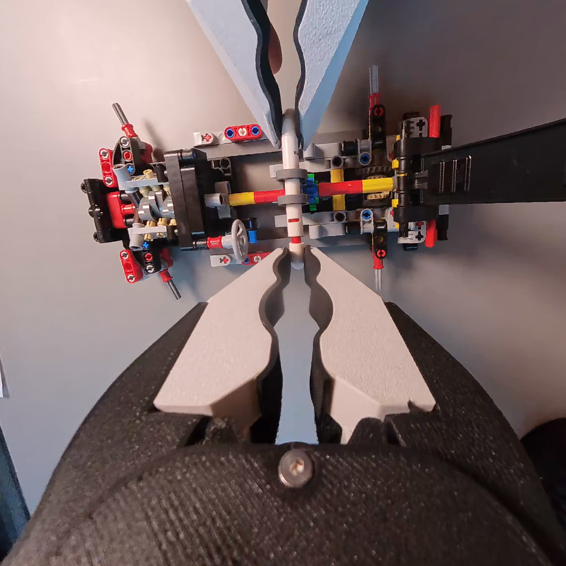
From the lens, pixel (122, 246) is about 228 mm away.
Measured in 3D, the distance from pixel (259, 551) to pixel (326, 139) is 196 mm.
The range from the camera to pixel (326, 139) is 183 mm.
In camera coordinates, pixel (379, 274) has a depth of 189 mm.
